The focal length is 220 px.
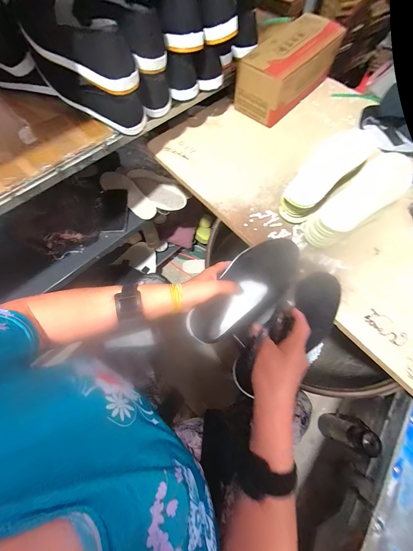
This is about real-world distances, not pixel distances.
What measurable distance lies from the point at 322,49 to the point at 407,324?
67.4cm

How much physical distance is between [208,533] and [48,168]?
0.601 meters

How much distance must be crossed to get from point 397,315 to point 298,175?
338 mm

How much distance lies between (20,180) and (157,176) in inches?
17.09

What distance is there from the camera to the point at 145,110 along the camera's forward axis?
49.1cm

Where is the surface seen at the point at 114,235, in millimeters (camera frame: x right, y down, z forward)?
(-299, -131, 725)

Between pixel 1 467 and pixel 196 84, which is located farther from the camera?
pixel 196 84

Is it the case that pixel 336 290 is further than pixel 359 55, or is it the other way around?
pixel 359 55

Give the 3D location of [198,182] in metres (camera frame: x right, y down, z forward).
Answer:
(-0.026, -0.292, 0.699)

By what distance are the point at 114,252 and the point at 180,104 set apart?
0.696 m

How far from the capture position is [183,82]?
0.499 metres

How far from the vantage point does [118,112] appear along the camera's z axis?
0.462 m

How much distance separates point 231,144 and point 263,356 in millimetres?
574

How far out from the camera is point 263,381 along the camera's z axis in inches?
10.19

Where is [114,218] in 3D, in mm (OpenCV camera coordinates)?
(-313, -192, 752)

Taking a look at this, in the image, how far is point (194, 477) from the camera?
0.231m

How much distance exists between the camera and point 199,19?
46.2 centimetres

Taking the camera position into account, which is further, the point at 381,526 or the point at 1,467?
the point at 381,526

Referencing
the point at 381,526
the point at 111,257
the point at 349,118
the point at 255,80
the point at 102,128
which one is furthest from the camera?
the point at 111,257

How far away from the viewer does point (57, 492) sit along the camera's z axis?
15.5 centimetres

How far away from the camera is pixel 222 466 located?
34.2cm

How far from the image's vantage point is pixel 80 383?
23.0 centimetres

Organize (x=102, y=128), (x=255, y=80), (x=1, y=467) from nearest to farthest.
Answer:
(x=1, y=467), (x=102, y=128), (x=255, y=80)
